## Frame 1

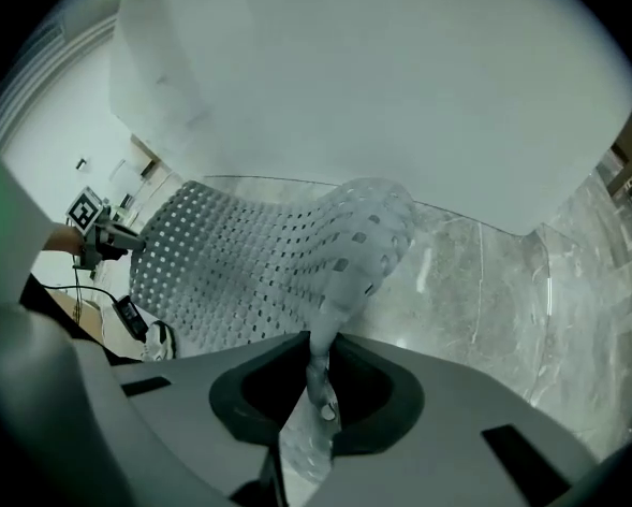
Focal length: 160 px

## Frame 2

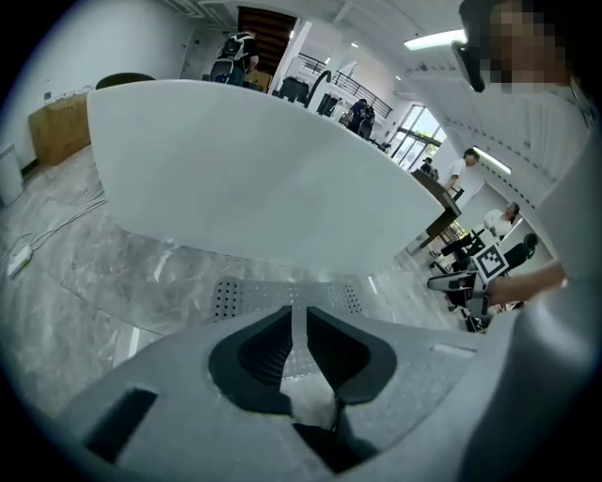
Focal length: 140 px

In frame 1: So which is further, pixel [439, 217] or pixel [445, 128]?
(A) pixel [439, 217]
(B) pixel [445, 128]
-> A
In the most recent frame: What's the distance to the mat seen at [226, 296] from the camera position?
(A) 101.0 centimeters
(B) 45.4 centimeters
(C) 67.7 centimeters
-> B
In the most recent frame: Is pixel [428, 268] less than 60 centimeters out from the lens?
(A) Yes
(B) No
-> B
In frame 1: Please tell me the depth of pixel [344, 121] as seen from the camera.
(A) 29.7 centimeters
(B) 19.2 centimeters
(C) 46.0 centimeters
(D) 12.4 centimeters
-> B
